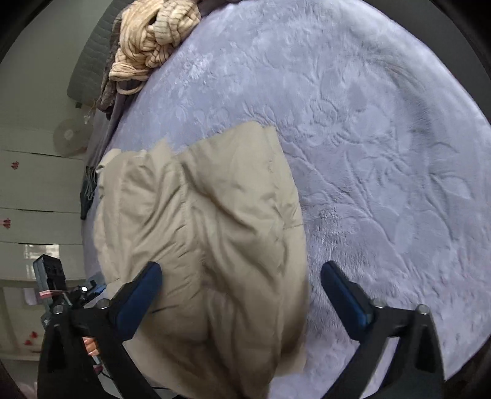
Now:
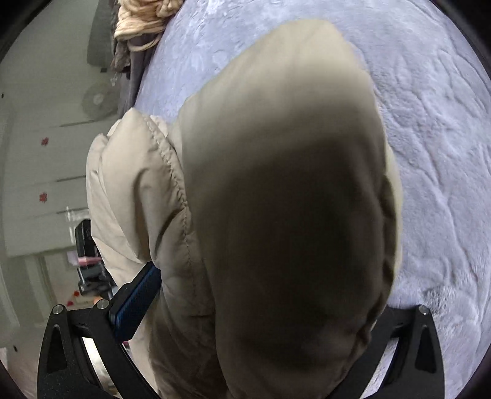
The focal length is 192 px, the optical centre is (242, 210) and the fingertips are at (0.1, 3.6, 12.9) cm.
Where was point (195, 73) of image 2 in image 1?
[179, 123]
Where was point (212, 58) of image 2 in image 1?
[193, 113]
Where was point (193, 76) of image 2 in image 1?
[177, 125]
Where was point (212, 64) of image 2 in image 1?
[192, 118]
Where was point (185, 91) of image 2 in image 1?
[169, 136]
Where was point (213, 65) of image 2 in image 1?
[193, 118]
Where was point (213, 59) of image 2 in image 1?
[194, 114]
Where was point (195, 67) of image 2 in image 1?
[178, 118]
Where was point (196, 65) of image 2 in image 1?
[180, 117]
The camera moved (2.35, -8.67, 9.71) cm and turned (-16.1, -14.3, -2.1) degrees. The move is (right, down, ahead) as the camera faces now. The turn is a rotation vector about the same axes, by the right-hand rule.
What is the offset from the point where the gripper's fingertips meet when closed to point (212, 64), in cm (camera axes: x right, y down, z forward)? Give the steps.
Match in image 1: (192, 118)
Lens distortion: significant, but it mostly cancels in the depth
Corrected for the turn = (192, 118) rotated by (16.1, 14.3, 2.1) degrees = (241, 43)
Disparity in x = 241 − 212 = 29 px
Pixels from centre = 241 − 242 = -1 px
Depth = (focal length × move right − pixels from centre × move ahead) ÷ disparity = (192 × 2.35 − (-1) × 9.71) ÷ 29 = (451.2 − (-9.71)) ÷ 29 = 460.91 ÷ 29 = 15.9 cm
Right of the camera ≈ -3.3 cm
Down from the camera ≈ -15.7 cm
Offset = (right, down, depth) − fingertips = (-3.3, -15.7, 15.9) − (0.1, 3.6, 12.9) = (-3.4, -19.3, 3.0) cm
Between the fingers? no
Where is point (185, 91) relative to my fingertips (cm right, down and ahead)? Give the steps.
Match in image 1: (169, 136)
Lens distortion: significant, but it mostly cancels in the depth
Corrected for the turn = (169, 136) rotated by (16.1, 14.3, 2.1) degrees = (217, 70)
Disparity in x = 217 − 185 = 32 px
Pixels from centre = 217 − 242 = -25 px
Depth = (focal length × move right − pixels from centre × move ahead) ÷ disparity = (192 × 2.35 − (-25) × 9.71) ÷ 32 = (451.2 − (-242.75)) ÷ 32 = 693.95 ÷ 32 = 21.7 cm
Right of the camera ≈ -7.9 cm
Down from the camera ≈ -16.4 cm
Offset = (right, down, depth) − fingertips = (-7.9, -16.4, 21.7) − (0.1, 3.6, 12.9) = (-8.0, -20.0, 8.8) cm
Between the fingers? no
